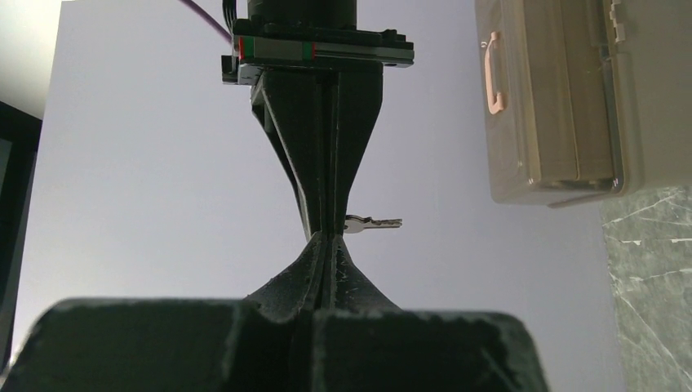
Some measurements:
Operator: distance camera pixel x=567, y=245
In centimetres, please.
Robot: Pixel x=567, y=245 sits about 65.1 centimetres away.
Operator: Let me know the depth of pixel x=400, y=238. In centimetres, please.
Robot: It's 70.1 centimetres away.
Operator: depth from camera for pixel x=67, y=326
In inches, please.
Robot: Roughly 1.3 inches from the viewpoint.
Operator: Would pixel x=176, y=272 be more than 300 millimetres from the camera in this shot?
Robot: yes
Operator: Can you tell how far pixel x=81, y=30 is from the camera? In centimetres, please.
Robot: It's roughly 79.7 centimetres from the lens.
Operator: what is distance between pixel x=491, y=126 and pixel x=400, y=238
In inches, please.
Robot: Roughly 10.5 inches.
